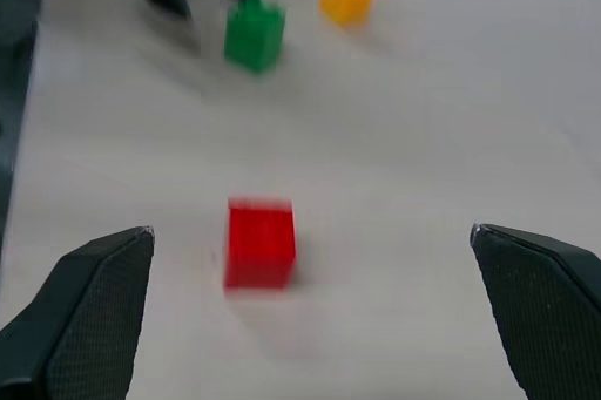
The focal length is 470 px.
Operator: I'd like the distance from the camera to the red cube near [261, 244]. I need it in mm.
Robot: About 203mm.
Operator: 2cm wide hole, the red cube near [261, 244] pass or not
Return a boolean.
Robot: False
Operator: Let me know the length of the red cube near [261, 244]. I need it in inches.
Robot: About 1.7in.
